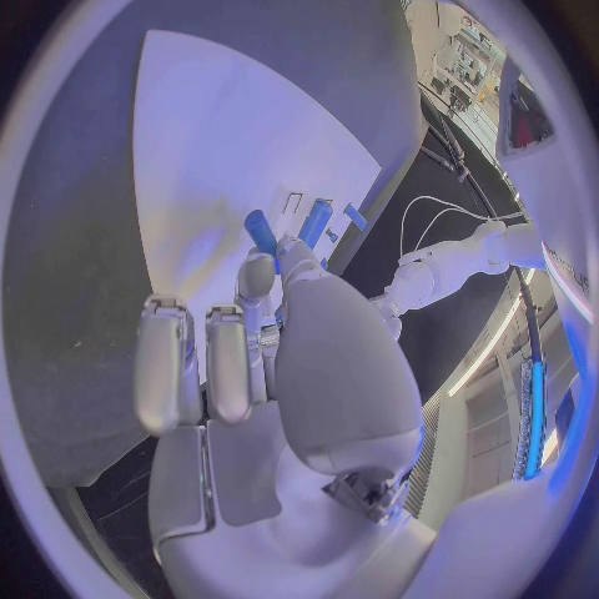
Relative to the camera, the spot at column 333, row 176 sits at a depth of 7.5 inches.
Weighing the bar located at column 313, row 224 against the spot at column 197, row 201 for camera distance, the nearer is the spot at column 197, row 201.
Of the spot at column 146, row 252 and the spot at column 233, row 217, the more distant from the viewpoint is the spot at column 233, row 217.
The camera depth at the spot at column 157, row 277 is 3.9 inches.
In camera coordinates, the spot at column 295, row 172 has a depth of 5.6 inches.
